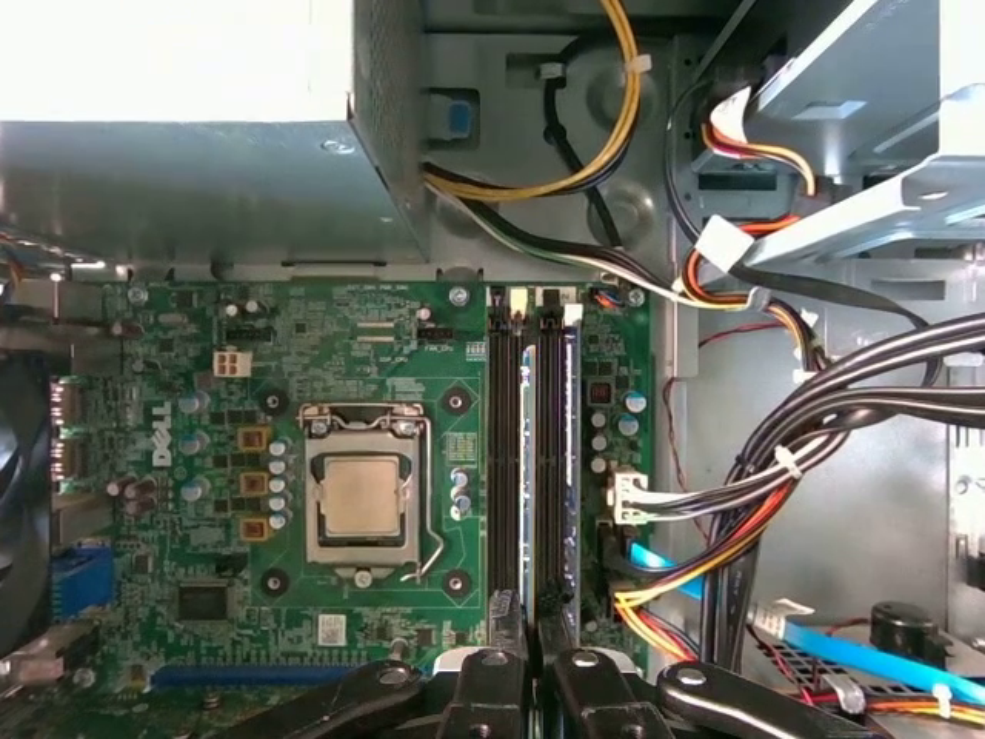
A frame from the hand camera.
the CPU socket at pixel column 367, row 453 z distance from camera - 247 millimeters
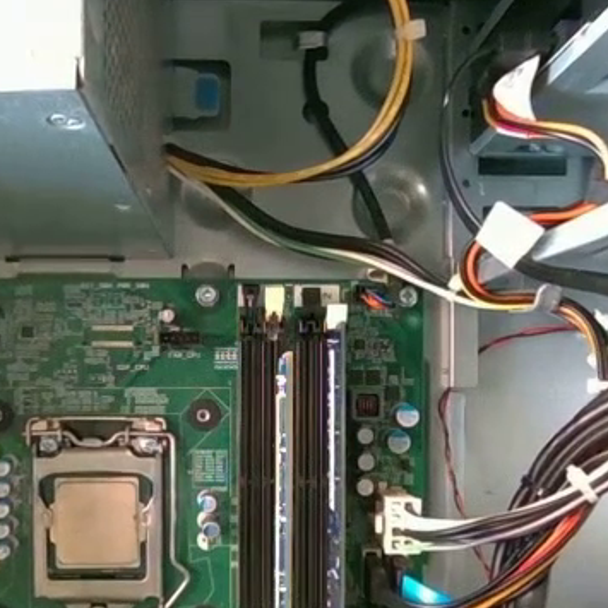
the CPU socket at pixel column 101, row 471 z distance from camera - 242 millimeters
